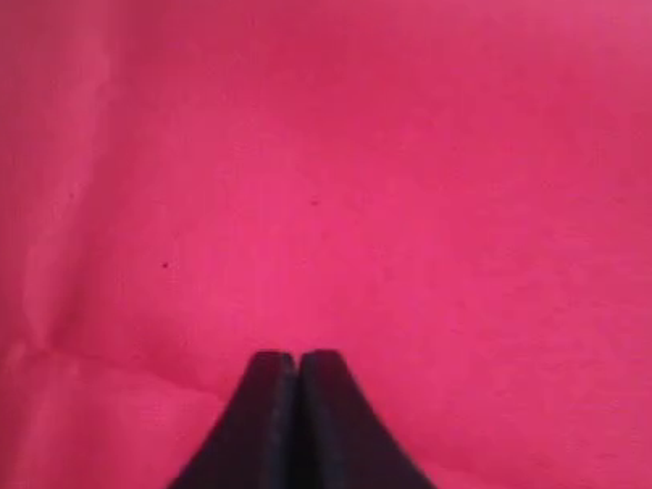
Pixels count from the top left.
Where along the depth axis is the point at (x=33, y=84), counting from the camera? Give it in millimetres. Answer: The depth is 211 mm.
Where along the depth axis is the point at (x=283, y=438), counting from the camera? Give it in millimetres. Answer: The depth is 92 mm.
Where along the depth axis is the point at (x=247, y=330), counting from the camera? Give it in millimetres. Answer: The depth is 207 mm.
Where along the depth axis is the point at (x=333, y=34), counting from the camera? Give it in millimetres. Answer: The depth is 197 mm.
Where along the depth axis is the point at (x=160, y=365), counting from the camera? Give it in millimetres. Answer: The depth is 211 mm.
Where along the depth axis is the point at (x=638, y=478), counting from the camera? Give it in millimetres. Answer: The depth is 191 mm.
